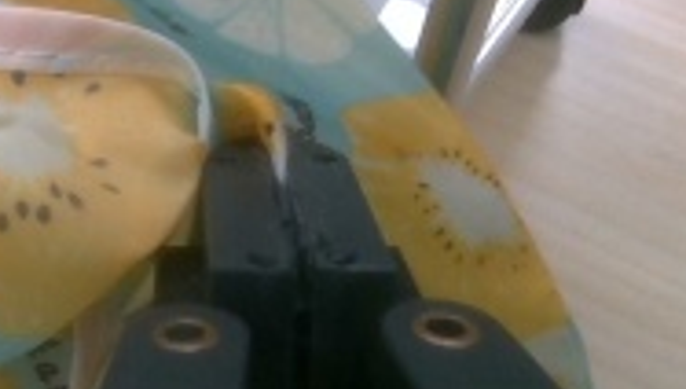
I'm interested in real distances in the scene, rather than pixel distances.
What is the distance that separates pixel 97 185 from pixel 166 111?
20mm

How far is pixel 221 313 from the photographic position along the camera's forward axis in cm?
7.2

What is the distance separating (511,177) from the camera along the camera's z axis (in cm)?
28.9

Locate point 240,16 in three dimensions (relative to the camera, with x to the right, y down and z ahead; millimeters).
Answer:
(-17, -29, 128)

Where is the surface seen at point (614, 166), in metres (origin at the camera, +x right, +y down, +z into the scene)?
(0.092, -0.010, 0.301)

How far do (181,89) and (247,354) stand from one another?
55 mm

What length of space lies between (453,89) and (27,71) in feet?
0.325

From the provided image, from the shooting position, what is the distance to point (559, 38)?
0.340 meters

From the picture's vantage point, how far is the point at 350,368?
81 millimetres

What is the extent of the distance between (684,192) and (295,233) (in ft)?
0.798

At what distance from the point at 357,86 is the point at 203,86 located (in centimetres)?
3.0

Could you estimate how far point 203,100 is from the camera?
0.111m

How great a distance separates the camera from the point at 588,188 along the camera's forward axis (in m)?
0.292

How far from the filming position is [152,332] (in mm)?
69

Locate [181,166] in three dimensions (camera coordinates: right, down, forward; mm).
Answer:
(-21, -4, 102)

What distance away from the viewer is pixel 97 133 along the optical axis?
98 mm

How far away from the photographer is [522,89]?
31.8 cm

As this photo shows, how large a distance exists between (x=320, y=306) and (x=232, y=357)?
0.048 ft
